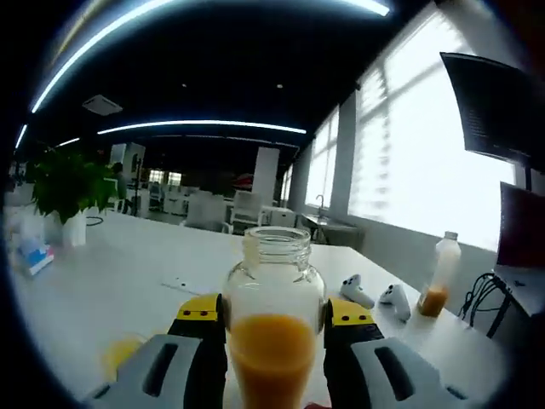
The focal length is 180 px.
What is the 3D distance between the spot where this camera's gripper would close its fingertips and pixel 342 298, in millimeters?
354

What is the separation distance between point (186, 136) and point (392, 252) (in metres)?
5.54

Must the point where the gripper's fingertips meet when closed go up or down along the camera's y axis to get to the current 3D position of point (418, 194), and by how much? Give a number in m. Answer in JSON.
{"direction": "up", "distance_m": 0.159}

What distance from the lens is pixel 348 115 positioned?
212.3 centimetres

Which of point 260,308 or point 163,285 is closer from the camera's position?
point 260,308

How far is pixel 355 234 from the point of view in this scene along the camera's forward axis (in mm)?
1689

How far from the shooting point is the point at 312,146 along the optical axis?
422.6 cm

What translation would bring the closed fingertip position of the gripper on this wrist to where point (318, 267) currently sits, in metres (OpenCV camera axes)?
(0.124, 0.154, 0.496)

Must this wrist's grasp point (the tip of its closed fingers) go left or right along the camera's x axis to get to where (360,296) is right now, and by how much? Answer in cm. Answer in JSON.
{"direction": "right", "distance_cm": 17.9}

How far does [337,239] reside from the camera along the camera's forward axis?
6.809 feet

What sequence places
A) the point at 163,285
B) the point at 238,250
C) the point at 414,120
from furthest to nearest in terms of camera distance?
the point at 414,120, the point at 238,250, the point at 163,285

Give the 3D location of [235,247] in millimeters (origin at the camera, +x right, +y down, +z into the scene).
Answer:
(-190, 157, 734)

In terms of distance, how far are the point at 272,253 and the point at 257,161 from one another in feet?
17.46

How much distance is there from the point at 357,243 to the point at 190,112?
3990 millimetres

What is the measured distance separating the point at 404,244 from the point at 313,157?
132.64 inches

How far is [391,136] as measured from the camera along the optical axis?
1.26m

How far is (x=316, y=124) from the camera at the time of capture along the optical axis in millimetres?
3583

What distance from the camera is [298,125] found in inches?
147.31

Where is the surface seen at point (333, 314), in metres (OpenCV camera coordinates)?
(0.027, 0.054, 0.080)

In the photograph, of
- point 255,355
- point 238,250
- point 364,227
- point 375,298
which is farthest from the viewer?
point 364,227

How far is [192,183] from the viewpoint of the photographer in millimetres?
4581

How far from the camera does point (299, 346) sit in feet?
0.26

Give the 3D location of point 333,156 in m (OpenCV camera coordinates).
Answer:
(0.862, -0.882, 2.779)

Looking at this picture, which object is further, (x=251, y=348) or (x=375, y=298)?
(x=375, y=298)

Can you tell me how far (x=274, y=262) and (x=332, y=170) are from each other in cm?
285.0

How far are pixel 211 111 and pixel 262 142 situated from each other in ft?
6.71

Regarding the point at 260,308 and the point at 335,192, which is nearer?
the point at 260,308
